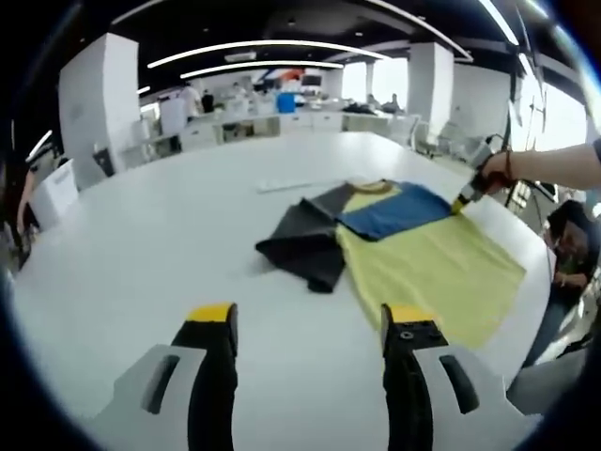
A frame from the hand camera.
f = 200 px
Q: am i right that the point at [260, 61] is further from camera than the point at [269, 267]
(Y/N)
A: Y.
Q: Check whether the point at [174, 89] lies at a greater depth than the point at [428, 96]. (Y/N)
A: Y.
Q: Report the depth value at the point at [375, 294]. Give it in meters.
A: 0.23 meters.
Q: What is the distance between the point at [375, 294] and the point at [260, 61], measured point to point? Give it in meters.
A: 7.40 meters.
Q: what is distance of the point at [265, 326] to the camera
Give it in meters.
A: 0.20 meters.
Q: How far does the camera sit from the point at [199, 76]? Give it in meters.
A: 4.61 meters.
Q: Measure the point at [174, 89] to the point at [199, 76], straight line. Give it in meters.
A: 0.96 meters.
